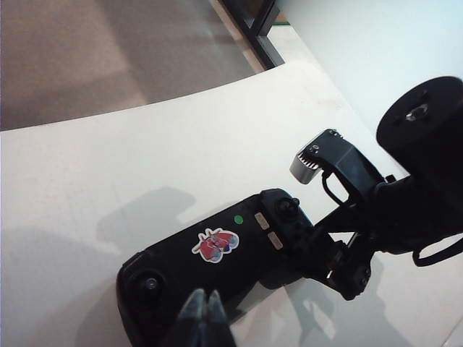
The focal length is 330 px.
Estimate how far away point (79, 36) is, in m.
1.330
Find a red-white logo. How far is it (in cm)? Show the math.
Position in the image: (215, 245)
Edge pixels: (198, 237), (231, 252)
Apparent size = sqrt((231 - 198)^2 + (252 - 237)^2) = 36 px
Actual size: about 3.7 cm
Distance = focal length * actual size / apparent size = 330 * 3.7 / 36 = 33.9 cm
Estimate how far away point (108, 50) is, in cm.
135.8
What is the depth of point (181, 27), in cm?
160.1
